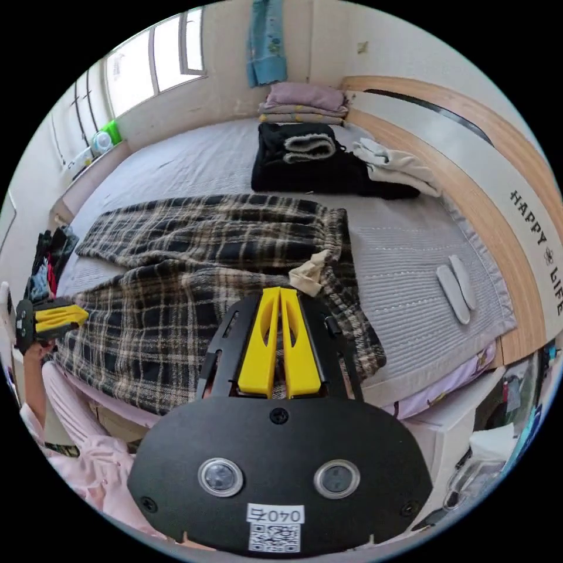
### Give me the depth of the spot at (190, 371).
[A] 109 mm [B] 400 mm [C] 209 mm [D] 57 mm
C

### The spot at (275, 230) vs the spot at (202, 326), which is nearer the lens?
[A] the spot at (275, 230) [B] the spot at (202, 326)
B

### The spot at (151, 284) vs the spot at (152, 250): is the first one nearer the camera?
[A] Yes [B] No
A

### How far is the spot at (136, 288) from where the picture was taken?
[A] 436 mm [B] 76 mm [C] 243 mm [D] 136 mm
C

### What is the depth value of the spot at (257, 267)?
[A] 64 mm [B] 131 mm [C] 268 mm [D] 31 mm
C

